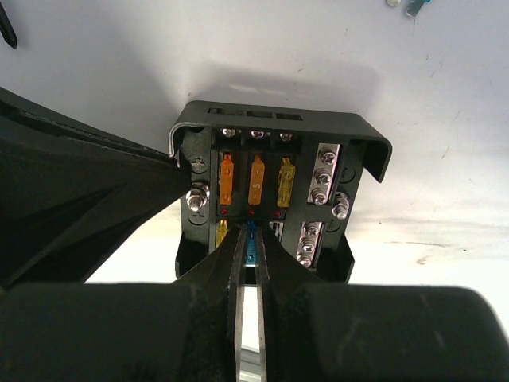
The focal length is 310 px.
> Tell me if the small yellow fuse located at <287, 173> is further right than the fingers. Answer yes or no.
Yes.
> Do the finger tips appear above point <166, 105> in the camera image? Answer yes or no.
No.
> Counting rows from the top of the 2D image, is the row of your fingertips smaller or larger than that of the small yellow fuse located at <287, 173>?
Larger.
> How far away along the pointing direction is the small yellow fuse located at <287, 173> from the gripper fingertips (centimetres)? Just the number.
1.0
